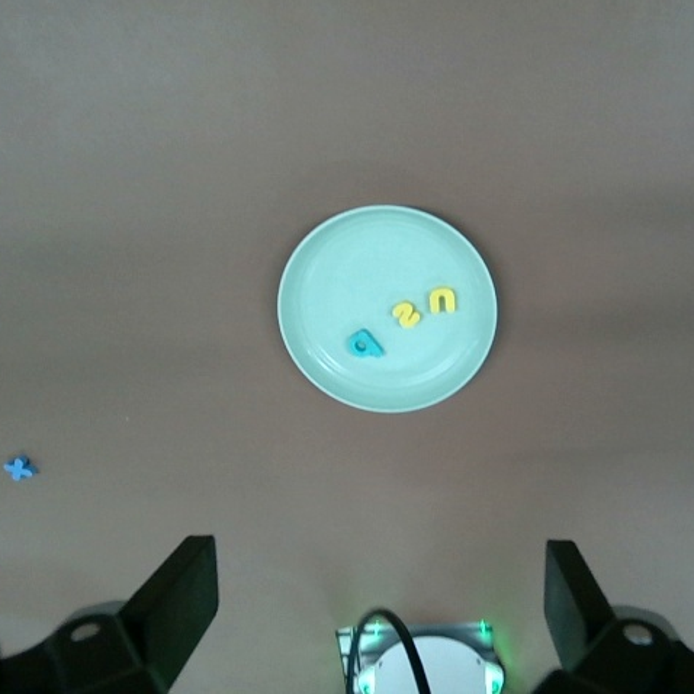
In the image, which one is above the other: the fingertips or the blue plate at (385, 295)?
the blue plate at (385, 295)
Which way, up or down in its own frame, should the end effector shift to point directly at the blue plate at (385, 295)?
up
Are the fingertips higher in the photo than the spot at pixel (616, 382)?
no
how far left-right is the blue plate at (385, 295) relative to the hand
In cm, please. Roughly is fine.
2 left
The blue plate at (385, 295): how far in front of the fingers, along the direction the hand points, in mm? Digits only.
368
